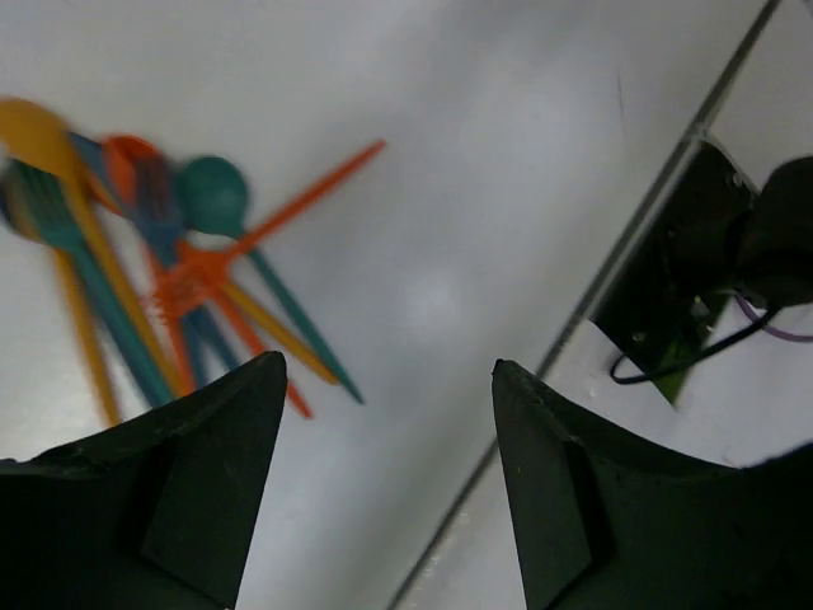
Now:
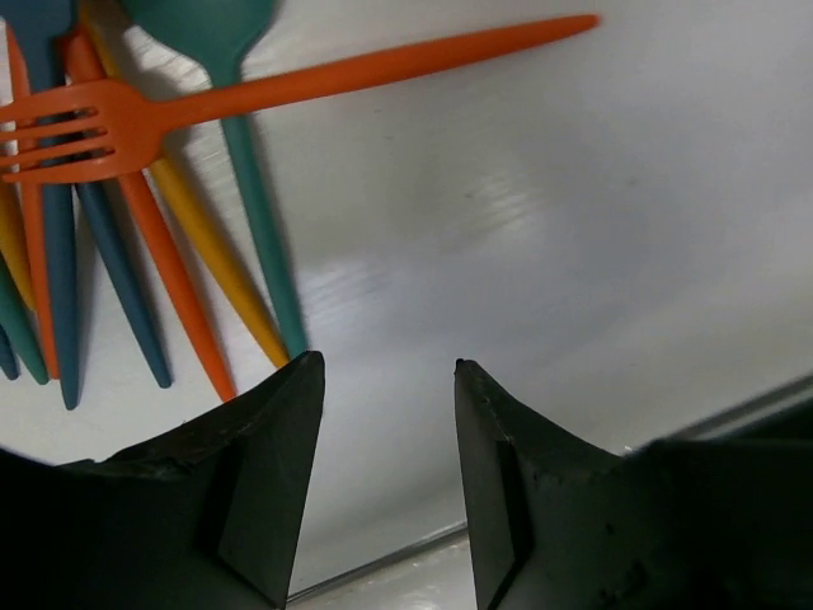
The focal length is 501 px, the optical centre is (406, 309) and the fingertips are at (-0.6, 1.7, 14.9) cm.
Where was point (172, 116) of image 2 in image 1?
[226, 256]
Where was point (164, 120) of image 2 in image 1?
[223, 259]
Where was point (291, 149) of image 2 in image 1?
[282, 259]
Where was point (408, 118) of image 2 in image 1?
[326, 225]
